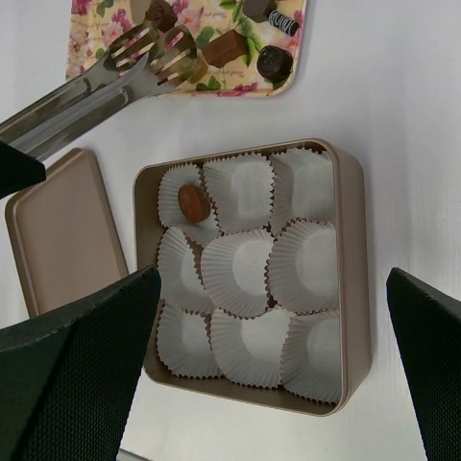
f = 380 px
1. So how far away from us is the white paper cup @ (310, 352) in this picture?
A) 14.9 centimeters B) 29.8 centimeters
B
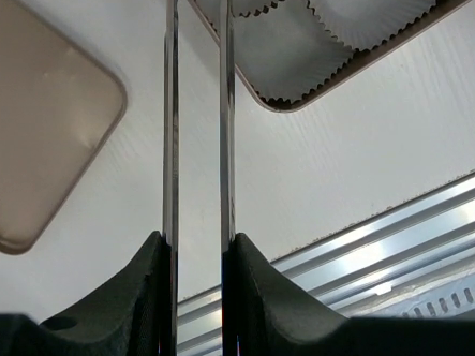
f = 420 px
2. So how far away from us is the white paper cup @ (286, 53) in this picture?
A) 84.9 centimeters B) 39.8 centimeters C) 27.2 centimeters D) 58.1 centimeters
C
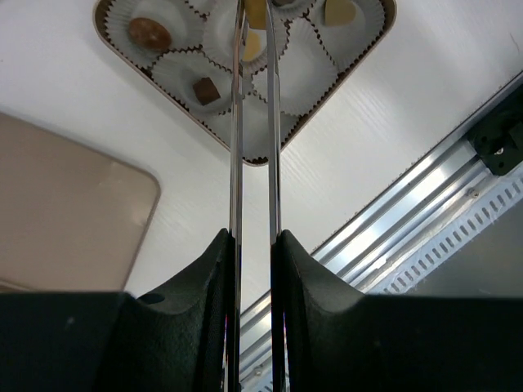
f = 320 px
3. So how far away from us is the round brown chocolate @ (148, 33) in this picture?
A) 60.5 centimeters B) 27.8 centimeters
B
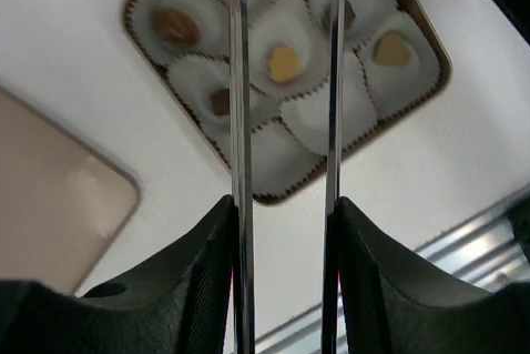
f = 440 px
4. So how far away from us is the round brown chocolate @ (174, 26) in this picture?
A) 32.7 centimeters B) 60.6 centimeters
A
